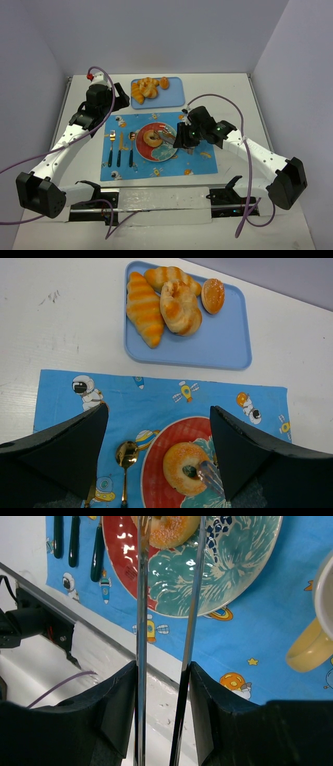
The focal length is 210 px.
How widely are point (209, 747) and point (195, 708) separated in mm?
37

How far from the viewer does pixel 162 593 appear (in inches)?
10.63

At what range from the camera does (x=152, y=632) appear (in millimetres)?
320

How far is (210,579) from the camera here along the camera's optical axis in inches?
9.26

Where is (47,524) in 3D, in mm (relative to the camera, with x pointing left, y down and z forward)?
(220, -208, 362)

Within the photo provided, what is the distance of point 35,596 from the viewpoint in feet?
1.469

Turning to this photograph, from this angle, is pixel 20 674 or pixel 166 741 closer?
pixel 166 741

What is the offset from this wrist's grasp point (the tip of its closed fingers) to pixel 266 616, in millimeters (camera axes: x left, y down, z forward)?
(-113, -45, 79)

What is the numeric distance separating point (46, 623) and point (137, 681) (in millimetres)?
405

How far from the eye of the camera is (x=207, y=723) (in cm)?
7.1

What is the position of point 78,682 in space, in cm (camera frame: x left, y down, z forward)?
(22.7, 10.5, 50.2)

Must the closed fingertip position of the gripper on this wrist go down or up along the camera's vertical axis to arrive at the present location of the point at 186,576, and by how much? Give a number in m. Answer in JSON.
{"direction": "up", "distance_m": 0.096}

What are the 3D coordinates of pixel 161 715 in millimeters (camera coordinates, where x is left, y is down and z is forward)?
(17, 137, 370)

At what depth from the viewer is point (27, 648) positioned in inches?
23.28

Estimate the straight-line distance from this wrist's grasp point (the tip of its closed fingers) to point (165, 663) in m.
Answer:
0.180

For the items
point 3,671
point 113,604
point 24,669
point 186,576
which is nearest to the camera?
point 186,576

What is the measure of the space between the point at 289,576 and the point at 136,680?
0.182m

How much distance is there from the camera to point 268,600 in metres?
0.221

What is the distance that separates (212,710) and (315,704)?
0.123ft

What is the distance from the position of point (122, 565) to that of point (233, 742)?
10.86 inches

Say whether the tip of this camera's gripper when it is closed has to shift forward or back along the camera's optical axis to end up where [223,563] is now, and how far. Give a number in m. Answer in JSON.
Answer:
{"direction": "forward", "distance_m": 0.073}

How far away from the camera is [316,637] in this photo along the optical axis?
136mm

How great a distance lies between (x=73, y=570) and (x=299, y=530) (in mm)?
348

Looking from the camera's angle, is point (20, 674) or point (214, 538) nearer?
point (214, 538)

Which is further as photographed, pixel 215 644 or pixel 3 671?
pixel 3 671

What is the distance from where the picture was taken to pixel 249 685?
0.266 meters

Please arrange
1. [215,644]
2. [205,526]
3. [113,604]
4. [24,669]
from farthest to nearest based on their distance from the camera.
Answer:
[24,669]
[113,604]
[215,644]
[205,526]
